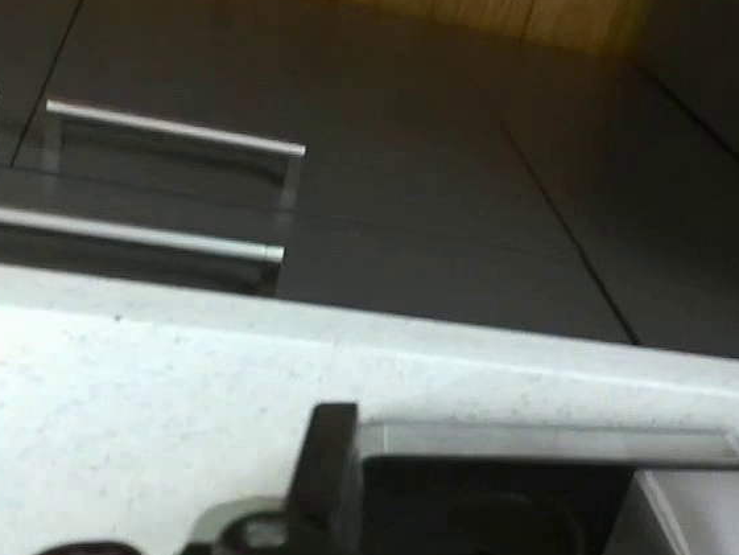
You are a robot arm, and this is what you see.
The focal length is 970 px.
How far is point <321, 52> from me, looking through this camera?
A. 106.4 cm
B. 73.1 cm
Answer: A
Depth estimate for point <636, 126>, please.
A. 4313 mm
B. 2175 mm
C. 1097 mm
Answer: C
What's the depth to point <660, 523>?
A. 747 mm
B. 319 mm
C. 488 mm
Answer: C
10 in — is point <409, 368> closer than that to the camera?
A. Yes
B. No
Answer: B
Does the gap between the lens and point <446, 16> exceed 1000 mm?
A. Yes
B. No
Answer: A
